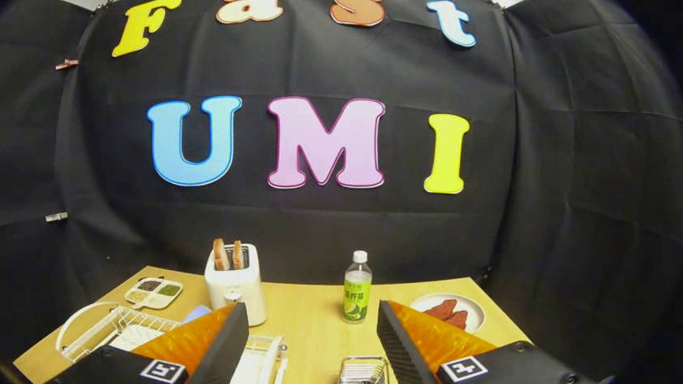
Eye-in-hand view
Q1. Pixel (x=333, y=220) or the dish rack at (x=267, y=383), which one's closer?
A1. The dish rack at (x=267, y=383)

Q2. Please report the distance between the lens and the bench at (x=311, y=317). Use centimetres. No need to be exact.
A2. ~59 centimetres

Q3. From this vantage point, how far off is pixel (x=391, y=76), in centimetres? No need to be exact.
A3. ~77 centimetres

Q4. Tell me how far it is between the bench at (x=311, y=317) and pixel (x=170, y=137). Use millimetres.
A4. ~720 millimetres

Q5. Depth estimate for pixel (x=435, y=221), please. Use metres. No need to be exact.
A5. ~0.87 metres

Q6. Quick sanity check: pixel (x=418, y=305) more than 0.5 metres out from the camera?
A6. Yes

